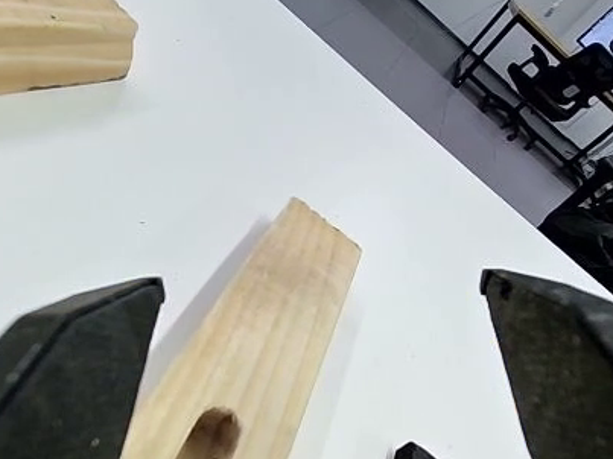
The spot at pixel 285,243 has a depth from the camera of 0.172 m.
The distance from the camera to the spot at pixel 279,336 comes out to 0.141 m.
In this photo, of the spot at pixel 273,202 and the spot at pixel 251,379, the more distant one is the spot at pixel 273,202.
The camera sees the spot at pixel 394,429 at a depth of 0.171 m.
The spot at pixel 586,333 has a depth from the camera of 0.064 m.
